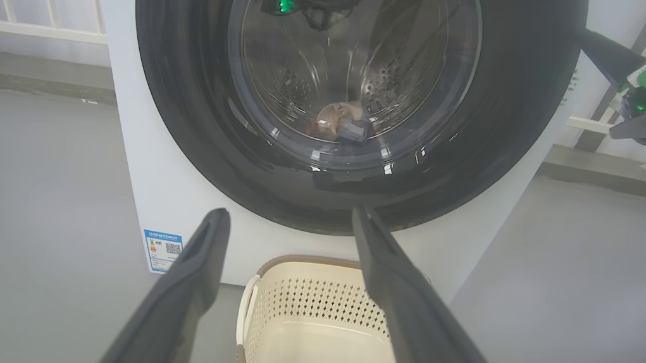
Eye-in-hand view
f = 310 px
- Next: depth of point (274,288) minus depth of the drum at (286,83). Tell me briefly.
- Around 0.143 m deeper.
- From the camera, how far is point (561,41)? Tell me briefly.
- About 0.326 m from the camera.
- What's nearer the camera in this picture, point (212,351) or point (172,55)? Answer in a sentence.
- Point (172,55) is nearer the lens.
